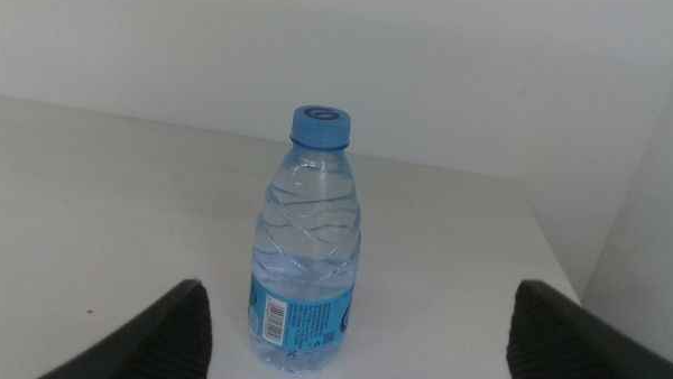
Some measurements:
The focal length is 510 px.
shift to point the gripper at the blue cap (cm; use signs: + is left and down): 1.6, -0.5
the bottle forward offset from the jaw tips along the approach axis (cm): 14.6
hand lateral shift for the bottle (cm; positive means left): 2.4
